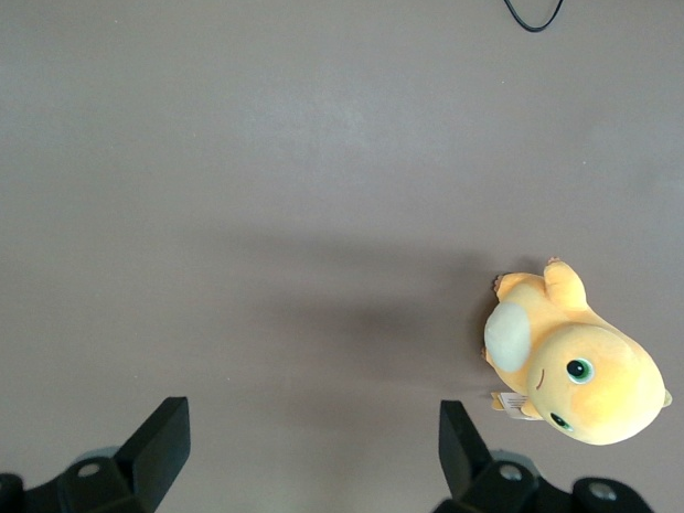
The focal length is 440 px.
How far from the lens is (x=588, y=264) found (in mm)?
589

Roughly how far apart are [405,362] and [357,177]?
0.271m

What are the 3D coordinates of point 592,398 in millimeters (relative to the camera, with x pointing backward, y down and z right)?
(-418, 136, 240)

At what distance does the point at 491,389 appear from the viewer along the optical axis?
0.637m

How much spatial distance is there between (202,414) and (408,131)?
0.494m

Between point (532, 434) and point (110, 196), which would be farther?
point (532, 434)

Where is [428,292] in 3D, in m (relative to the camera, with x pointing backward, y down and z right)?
(-0.602, 0.050, 0.119)

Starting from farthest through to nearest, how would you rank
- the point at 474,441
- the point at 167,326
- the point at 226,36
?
the point at 167,326 > the point at 226,36 > the point at 474,441

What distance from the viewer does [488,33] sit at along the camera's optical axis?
53.3cm

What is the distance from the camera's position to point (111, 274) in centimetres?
60.1

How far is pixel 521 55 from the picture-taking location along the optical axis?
1.760ft

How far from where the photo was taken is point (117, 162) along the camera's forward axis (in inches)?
22.39

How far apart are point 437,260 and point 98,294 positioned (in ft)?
1.518

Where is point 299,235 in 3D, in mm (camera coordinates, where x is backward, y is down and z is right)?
(-586, -28, -56)

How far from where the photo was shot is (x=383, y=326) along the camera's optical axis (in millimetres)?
615

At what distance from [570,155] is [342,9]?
0.341m

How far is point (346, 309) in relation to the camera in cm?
61.0

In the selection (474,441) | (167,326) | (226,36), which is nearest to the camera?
(474,441)

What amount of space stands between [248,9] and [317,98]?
13.0 cm

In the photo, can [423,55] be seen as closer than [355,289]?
Yes

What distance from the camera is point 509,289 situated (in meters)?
0.552

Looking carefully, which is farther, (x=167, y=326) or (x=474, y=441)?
(x=167, y=326)

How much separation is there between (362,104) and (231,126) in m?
0.169
